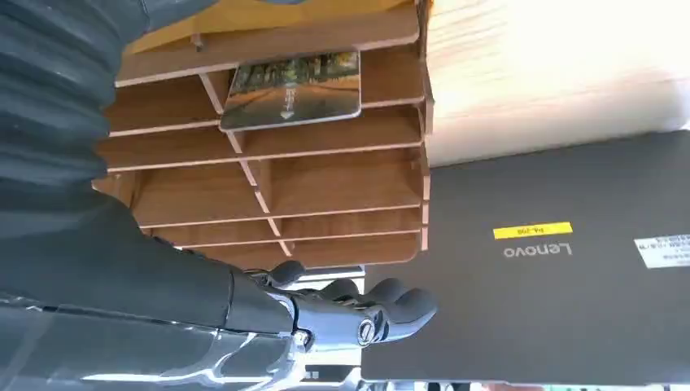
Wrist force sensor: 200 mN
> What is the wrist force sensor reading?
The wrist force sensor reads 200 mN.
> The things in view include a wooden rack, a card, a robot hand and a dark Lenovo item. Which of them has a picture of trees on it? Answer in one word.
Card
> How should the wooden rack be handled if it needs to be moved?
Hold it by its outer frame and keep it steady, so its thin dividers aren't strained.
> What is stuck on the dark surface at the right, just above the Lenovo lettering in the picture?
A small yellow label
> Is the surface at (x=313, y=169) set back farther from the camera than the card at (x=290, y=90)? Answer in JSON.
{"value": true}
